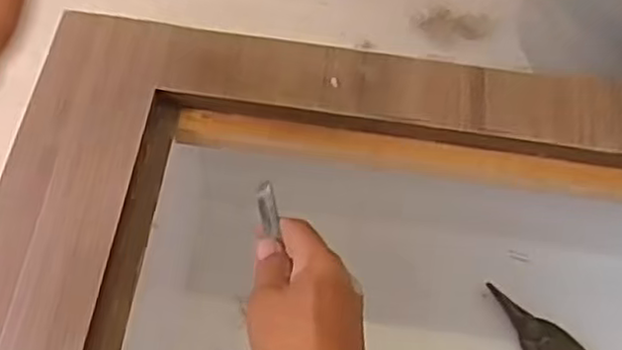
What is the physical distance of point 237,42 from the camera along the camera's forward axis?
1.750ft

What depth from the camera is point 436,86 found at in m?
0.527

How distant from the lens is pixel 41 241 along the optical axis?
440 mm

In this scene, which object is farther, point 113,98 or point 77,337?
point 113,98

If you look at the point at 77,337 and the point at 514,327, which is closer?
the point at 77,337

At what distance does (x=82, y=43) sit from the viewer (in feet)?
1.716

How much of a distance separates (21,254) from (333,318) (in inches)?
7.90

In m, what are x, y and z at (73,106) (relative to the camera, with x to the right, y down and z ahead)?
(-0.170, -0.049, 0.497)

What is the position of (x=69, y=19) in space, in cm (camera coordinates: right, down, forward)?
(-18.3, -11.8, 53.1)

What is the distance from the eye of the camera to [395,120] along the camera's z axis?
1.698 ft

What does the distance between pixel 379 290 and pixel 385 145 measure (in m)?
0.255

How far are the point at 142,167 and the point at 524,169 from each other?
0.894 feet

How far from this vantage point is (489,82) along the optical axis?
1.744 feet

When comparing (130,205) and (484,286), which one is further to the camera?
(484,286)

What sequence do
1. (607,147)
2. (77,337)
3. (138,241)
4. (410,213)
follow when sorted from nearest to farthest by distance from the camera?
(77,337), (138,241), (607,147), (410,213)

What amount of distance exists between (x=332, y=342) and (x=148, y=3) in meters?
0.647

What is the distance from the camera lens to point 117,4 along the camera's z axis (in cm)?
91.1

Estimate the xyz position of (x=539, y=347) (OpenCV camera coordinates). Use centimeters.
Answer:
(21.3, 16.1, 66.3)

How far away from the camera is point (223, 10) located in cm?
93.3

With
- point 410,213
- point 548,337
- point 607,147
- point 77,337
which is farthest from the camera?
point 410,213

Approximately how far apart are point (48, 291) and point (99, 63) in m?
0.180

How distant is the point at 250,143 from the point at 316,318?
0.545 ft

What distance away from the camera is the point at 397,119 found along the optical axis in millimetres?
517
